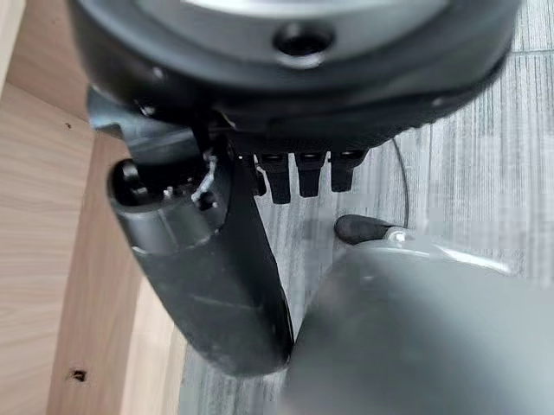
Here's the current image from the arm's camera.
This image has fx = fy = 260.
Question: the spot at pixel 137,131 or the spot at pixel 305,211 nearer to camera
A. the spot at pixel 305,211
B. the spot at pixel 137,131
Answer: B.

Question: Checking: how far is the spot at pixel 256,240 from my camera right now?
A. 11.8 centimeters
B. 7.4 centimeters
C. 4.7 centimeters
Answer: B.

Question: What's the depth of the spot at pixel 259,360 in this frame?
A. 20.2 centimeters
B. 4.2 centimeters
C. 9.2 centimeters
Answer: C.

Question: Which is farther away in this picture, the spot at pixel 58,322 or the spot at pixel 401,340?
A. the spot at pixel 58,322
B. the spot at pixel 401,340
Answer: A.

Question: What is the distance between the camera and the spot at pixel 320,158?
A. 51.9 centimeters
B. 10.8 centimeters
C. 23.6 centimeters
D. 4.9 centimeters
Answer: B.

Question: So how far is the spot at pixel 58,322 from the spot at pixel 259,360?
A. 41.3 centimeters
B. 262.7 centimeters
C. 76.5 centimeters
D. 141.8 centimeters
Answer: C.

